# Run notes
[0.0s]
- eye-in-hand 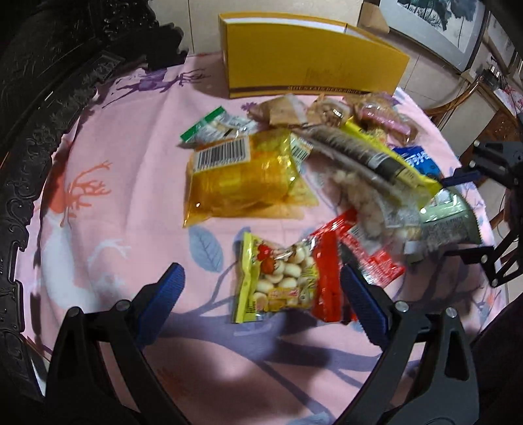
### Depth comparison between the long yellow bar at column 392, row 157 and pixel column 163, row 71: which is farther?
pixel column 163, row 71

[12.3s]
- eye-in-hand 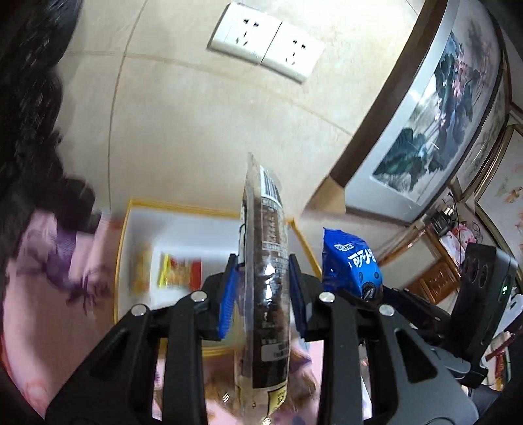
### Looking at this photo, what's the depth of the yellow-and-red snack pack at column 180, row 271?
about 34.2 cm

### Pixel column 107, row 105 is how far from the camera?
about 22.6 cm

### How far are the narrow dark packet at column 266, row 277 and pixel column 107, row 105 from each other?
about 35.5 cm

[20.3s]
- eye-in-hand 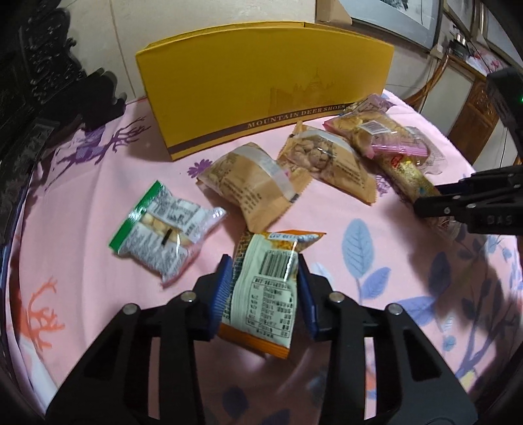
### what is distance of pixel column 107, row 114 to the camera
about 27.7 cm

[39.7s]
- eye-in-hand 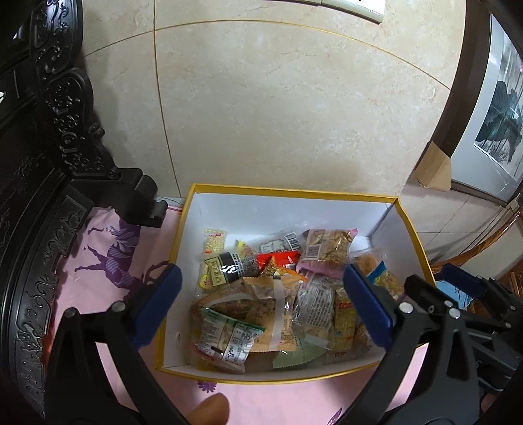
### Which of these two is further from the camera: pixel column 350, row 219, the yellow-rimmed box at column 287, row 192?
pixel column 350, row 219

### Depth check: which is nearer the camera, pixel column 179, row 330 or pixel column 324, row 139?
pixel column 179, row 330

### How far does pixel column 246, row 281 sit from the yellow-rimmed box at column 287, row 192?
about 12.7 cm

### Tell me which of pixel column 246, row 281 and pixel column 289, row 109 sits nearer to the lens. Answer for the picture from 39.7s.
pixel column 246, row 281

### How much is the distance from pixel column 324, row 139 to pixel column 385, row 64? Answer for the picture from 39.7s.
about 16.3 cm

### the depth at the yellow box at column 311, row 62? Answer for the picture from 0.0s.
about 22.9 cm

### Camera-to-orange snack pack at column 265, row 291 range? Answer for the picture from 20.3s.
about 9.8 cm

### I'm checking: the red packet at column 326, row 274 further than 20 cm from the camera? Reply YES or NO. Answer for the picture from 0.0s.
NO

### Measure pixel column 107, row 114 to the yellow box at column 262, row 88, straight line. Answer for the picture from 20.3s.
about 33.0 cm

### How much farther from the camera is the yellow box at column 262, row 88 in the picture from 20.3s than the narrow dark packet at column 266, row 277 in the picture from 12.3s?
8.4 cm

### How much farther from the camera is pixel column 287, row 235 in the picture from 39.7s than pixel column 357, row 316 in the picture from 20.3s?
25.2 cm

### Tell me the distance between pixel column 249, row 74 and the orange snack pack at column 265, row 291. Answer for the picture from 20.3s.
about 17.7 cm

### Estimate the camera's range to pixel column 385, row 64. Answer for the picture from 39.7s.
about 18.5 cm

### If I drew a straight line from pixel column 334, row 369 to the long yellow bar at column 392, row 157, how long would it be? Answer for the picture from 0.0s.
about 18.4 cm

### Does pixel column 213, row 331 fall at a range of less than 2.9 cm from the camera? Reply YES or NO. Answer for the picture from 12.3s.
NO

